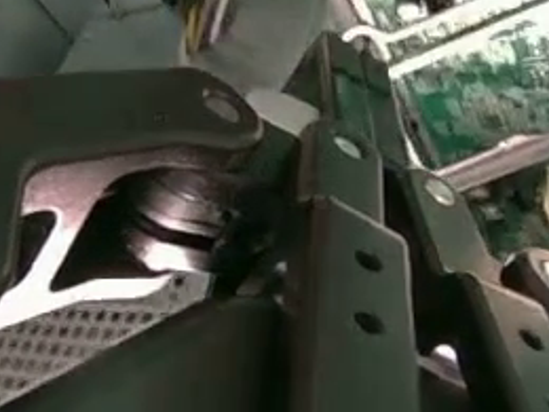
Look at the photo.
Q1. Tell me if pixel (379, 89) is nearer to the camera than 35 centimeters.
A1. yep

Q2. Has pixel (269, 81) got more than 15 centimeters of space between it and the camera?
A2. yep

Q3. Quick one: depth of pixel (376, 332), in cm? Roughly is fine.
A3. Maybe 9 centimeters.

